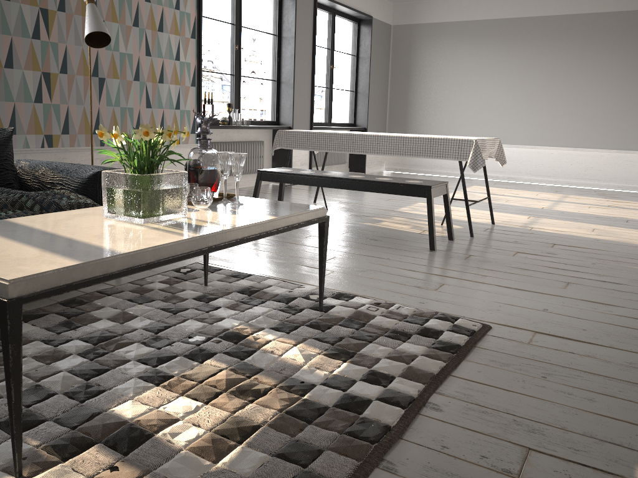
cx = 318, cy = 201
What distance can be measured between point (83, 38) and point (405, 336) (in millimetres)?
3827

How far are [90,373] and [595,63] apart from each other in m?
8.56

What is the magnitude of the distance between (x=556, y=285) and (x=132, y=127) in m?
3.87

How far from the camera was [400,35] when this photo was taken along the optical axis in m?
9.83

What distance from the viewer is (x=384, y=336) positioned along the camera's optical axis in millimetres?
2254

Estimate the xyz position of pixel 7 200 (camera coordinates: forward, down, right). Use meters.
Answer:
(2.63, -0.01, -1.49)

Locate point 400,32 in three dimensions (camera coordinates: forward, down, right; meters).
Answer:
(9.82, -3.01, 1.46)

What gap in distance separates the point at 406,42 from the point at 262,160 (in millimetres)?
4104

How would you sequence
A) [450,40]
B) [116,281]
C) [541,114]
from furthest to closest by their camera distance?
[450,40]
[541,114]
[116,281]

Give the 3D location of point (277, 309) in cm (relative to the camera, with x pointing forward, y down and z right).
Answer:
(254, 50, -19)

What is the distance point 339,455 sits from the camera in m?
1.45

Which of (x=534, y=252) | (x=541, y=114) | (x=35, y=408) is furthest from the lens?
(x=541, y=114)

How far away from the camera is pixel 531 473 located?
1.43 m

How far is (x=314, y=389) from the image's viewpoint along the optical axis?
1.78 m

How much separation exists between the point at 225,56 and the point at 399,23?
4480 centimetres

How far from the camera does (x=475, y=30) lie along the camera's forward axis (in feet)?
30.0

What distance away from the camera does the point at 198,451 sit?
1.44m

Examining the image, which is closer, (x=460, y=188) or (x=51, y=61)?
(x=51, y=61)

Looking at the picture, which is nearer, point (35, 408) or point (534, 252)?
point (35, 408)

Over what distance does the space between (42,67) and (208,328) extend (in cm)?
311

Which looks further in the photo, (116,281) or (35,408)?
(116,281)

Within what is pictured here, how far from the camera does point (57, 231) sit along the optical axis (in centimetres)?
176

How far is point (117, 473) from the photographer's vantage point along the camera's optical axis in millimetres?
1341
